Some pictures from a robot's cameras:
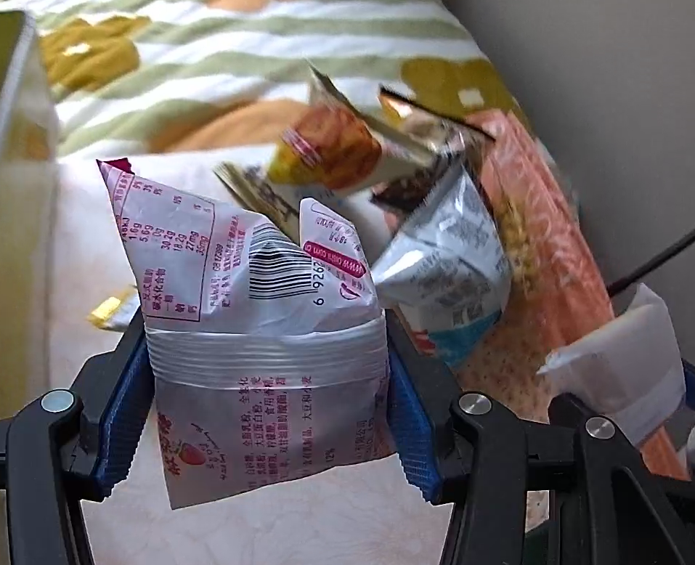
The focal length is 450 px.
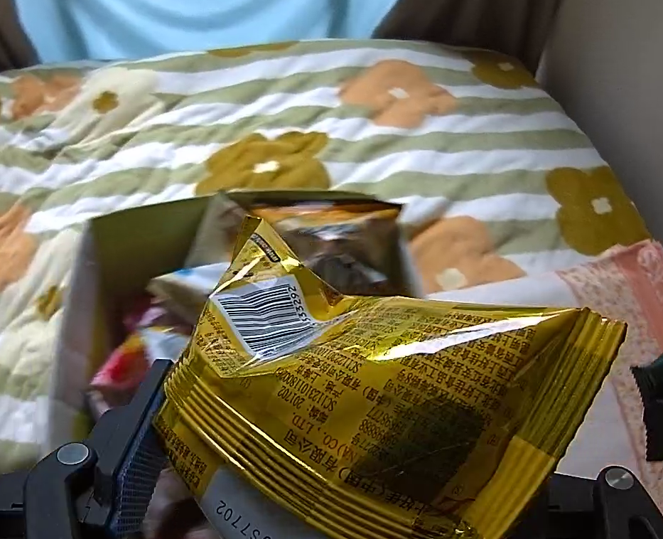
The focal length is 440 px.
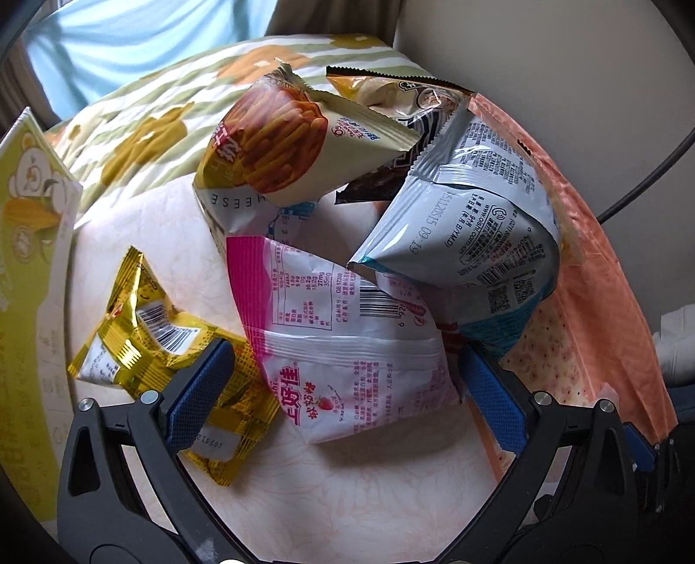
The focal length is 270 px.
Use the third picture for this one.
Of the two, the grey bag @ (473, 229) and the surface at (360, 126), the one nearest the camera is the grey bag @ (473, 229).
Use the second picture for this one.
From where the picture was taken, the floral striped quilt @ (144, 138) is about 86.5 cm away.
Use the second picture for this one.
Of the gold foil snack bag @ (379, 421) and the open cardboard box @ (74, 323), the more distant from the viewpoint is the open cardboard box.
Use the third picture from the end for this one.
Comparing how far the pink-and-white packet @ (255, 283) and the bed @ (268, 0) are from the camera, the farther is the bed.
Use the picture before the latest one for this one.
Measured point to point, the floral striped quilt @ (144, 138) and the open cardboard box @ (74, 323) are 70.4 cm apart.
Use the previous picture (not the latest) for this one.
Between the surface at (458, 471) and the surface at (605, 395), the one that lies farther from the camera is the surface at (605, 395).
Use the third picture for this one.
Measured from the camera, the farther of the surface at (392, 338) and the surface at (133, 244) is the surface at (133, 244).
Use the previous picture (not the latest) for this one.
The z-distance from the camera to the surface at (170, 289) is 27.4 cm.
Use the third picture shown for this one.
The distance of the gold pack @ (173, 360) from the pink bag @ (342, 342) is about 7.8 cm.
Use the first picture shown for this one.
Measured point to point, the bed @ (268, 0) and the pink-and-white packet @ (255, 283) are 91.8 cm apart.
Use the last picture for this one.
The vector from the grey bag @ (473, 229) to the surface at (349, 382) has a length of 7.2 cm.
